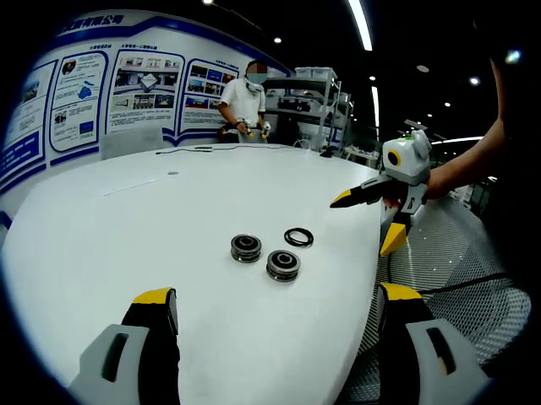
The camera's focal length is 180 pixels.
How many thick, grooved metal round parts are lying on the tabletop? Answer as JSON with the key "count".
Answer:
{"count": 2}
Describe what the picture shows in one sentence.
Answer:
A wide-angle view of a white table with a few small round parts on it, with gripper jaws at the bottom, a hand-held gripper at the right, and a masked person standing in front of wall posters and shelves.
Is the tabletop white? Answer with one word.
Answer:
Yes
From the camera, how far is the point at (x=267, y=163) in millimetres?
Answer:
Roughly 817mm
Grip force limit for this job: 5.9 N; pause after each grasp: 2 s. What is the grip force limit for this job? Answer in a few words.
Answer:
5.9 N
